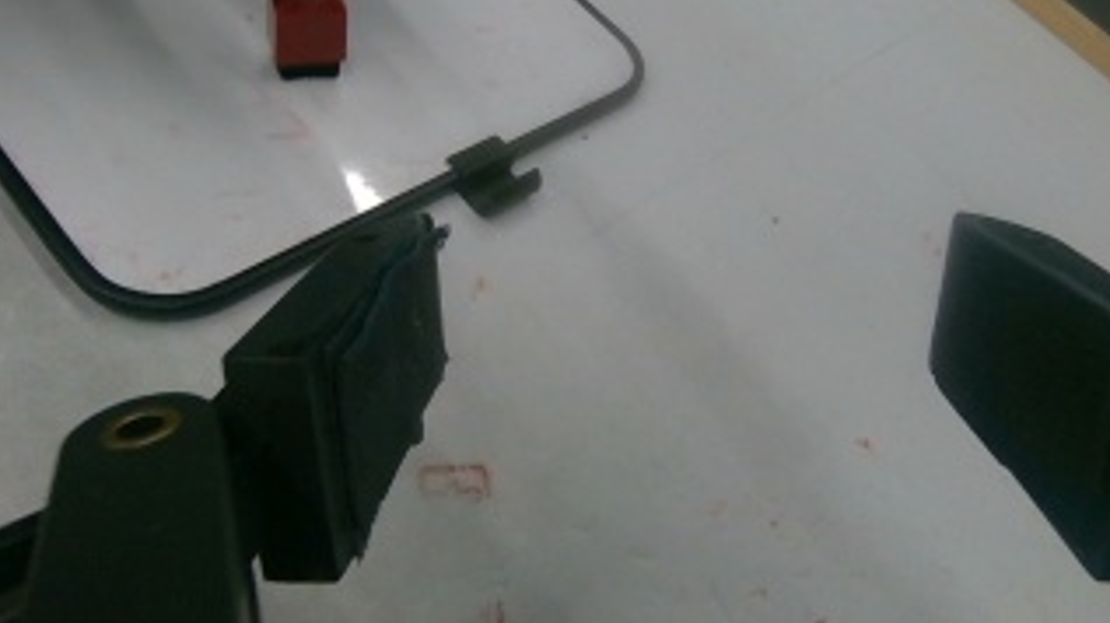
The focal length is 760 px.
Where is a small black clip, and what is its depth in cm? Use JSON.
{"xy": [491, 187], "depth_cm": 19.2}
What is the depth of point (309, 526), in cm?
6.9
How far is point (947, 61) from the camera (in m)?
0.31
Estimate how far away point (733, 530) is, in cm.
16.5
